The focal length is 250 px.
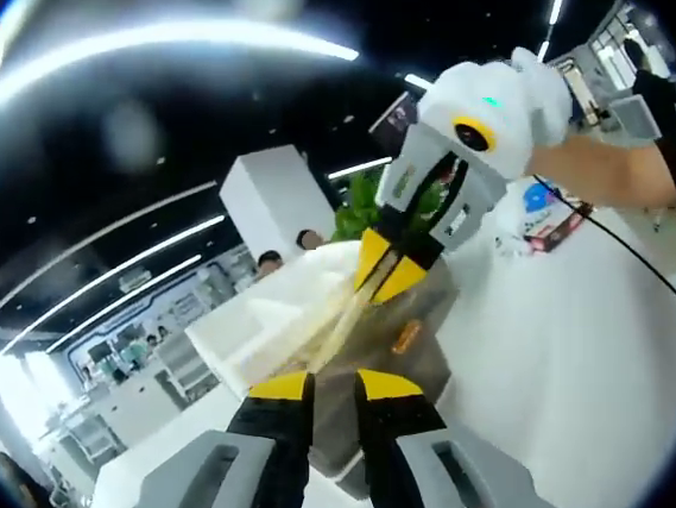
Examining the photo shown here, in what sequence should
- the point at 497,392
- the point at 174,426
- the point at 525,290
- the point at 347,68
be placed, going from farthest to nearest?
1. the point at 347,68
2. the point at 174,426
3. the point at 525,290
4. the point at 497,392

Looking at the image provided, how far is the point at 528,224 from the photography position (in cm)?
52.6

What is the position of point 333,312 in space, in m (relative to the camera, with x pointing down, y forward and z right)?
(0.050, 0.214, -0.004)

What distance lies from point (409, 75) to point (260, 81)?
2408 mm

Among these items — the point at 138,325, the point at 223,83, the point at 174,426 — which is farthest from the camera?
the point at 138,325

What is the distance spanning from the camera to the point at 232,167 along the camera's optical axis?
3203 mm

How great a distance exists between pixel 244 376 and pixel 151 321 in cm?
534.9

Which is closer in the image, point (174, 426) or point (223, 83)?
point (174, 426)

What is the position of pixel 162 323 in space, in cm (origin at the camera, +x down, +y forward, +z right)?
(137.8, 399.6, -348.7)

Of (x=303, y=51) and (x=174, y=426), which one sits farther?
(x=303, y=51)

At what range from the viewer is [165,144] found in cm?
204.3

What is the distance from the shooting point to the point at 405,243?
17.3cm

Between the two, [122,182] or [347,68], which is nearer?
[122,182]

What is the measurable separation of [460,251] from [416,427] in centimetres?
81.3

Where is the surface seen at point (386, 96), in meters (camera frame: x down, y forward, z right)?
(-2.671, 3.654, 0.849)

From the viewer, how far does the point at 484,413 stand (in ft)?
0.721

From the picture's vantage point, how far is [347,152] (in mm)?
4204

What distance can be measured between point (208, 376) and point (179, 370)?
0.291 meters

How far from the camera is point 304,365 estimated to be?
18.1 centimetres

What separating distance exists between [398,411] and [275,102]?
3.267 m

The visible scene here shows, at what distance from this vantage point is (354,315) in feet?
0.605

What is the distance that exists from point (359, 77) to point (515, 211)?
3.164 m

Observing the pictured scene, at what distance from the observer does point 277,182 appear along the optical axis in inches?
125.10
